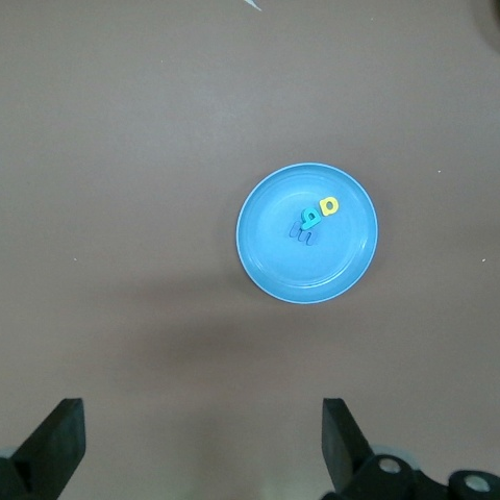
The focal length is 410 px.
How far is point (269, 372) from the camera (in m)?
0.619
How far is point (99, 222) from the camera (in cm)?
57.7
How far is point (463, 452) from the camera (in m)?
0.647
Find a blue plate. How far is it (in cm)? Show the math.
Position in the image: (295, 271)
Endpoints: (236, 233), (377, 233)
Size in pixels = 377 - 236 = 141 px
Actual size ~ 19.7 cm
Distance = focal length * actual size / size in pixels = 410 * 19.7 / 141 = 57.3 cm
